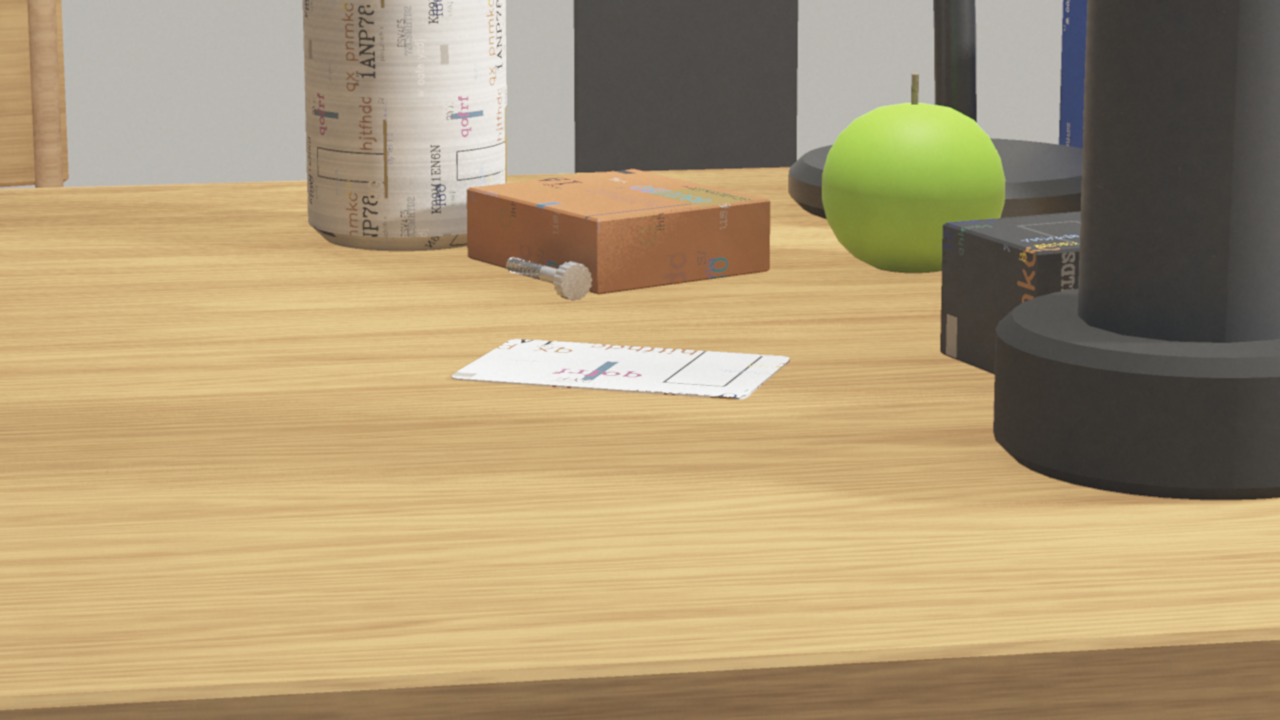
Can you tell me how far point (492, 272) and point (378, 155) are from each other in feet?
0.205

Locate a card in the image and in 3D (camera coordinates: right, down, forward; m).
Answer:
(624, 369), at (-0.004, 0.003, 0.860)

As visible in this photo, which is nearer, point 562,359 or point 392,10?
point 562,359

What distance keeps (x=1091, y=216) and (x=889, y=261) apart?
0.244 m

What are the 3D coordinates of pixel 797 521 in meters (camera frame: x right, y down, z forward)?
(0.037, 0.038, 0.706)

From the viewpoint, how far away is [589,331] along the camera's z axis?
916 millimetres

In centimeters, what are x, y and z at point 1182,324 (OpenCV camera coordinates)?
(13.2, -0.9, 73.3)

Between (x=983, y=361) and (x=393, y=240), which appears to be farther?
(x=393, y=240)

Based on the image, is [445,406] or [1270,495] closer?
[1270,495]

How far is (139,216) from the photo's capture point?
1117 mm

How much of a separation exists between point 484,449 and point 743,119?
3.349m

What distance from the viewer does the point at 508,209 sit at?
39.66 inches

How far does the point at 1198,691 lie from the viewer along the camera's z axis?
24.55 inches

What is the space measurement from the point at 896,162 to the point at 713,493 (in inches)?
10.68

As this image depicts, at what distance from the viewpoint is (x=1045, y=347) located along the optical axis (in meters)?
0.737

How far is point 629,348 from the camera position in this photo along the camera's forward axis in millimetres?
888

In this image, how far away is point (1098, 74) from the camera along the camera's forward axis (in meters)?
0.738

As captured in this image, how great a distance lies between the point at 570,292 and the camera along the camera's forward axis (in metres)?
0.959
